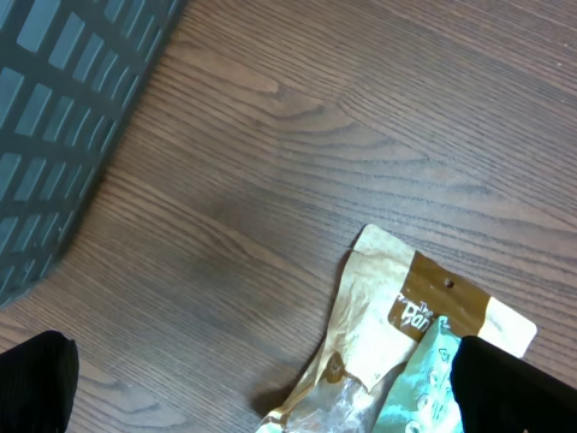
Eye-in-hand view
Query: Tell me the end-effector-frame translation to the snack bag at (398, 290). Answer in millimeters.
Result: Move 104 millimeters right, 103 millimeters down and 166 millimeters forward.
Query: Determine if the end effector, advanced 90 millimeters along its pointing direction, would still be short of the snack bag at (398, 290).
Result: Yes
